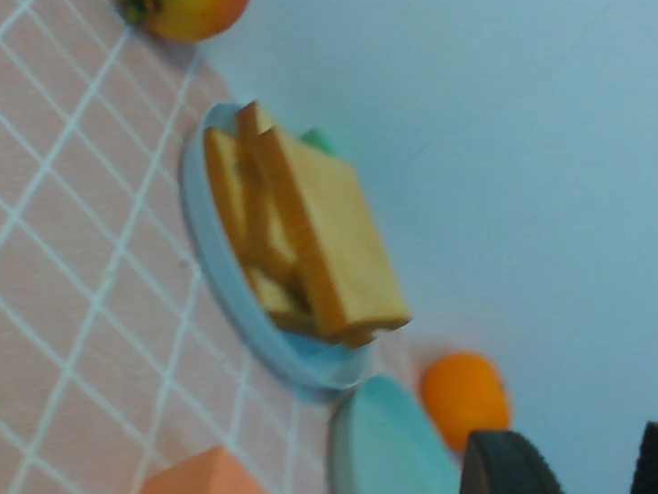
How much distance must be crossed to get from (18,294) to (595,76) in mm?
415

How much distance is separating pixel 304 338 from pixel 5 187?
0.672 feet

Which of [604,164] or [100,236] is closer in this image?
[100,236]

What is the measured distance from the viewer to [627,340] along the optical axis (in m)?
0.66

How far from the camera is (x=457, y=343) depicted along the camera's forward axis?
2.196 feet

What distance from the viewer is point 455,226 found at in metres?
0.62

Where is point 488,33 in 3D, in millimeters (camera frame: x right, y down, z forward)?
(104, -140, 555)

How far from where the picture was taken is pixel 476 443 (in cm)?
11.0

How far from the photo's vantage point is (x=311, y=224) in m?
0.45

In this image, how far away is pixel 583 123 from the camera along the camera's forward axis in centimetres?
58.0

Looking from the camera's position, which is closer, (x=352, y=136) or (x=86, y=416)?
(x=86, y=416)

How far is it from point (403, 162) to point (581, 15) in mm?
148

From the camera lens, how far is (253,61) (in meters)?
0.57

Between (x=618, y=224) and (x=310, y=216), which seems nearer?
(x=310, y=216)

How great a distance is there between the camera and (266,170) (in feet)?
1.52

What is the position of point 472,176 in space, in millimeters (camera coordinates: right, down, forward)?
(103, -51, 601)

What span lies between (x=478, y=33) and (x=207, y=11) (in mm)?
184

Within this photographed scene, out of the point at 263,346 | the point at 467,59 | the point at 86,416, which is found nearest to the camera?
the point at 86,416

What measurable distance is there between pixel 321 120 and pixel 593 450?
0.37 m

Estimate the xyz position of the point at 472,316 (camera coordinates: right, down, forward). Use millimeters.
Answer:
(114, 56, 657)

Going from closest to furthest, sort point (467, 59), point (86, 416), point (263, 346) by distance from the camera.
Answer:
point (86, 416)
point (263, 346)
point (467, 59)

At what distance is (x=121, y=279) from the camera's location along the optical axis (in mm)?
369

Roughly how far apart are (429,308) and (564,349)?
0.370 ft
